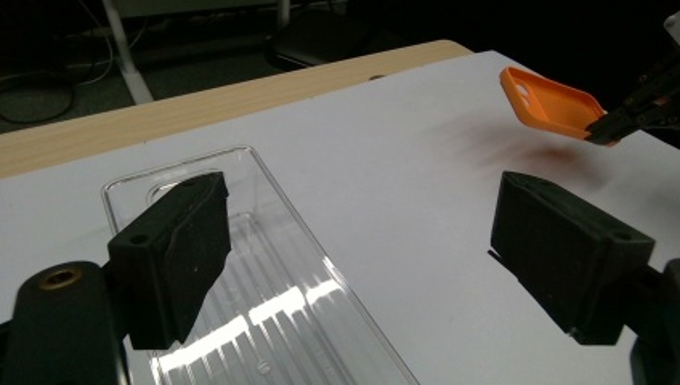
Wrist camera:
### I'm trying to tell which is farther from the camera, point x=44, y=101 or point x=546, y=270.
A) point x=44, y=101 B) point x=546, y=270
A) point x=44, y=101

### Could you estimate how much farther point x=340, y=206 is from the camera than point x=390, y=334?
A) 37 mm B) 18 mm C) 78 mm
C) 78 mm

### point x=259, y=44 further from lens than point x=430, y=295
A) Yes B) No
A) Yes

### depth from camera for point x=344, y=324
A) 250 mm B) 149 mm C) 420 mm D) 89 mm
A) 250 mm

